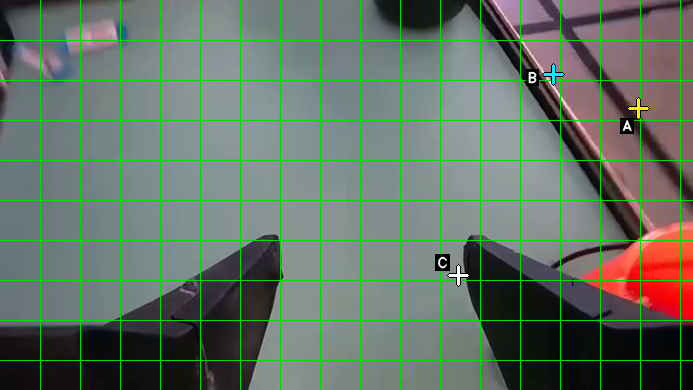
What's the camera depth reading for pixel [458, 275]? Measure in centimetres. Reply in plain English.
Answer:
Pixel [458, 275] is at a depth of 39.6 centimetres.
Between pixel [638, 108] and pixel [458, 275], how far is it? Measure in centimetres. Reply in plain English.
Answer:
The real-world distance between pixel [458, 275] and pixel [638, 108] is approximately 173.8 centimetres.
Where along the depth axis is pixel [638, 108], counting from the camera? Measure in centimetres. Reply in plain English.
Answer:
Along the camera's viewing axis, pixel [638, 108] is 156.7 centimetres out.
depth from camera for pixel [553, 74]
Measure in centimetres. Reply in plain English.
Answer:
The depth of pixel [553, 74] is 163.8 centimetres.
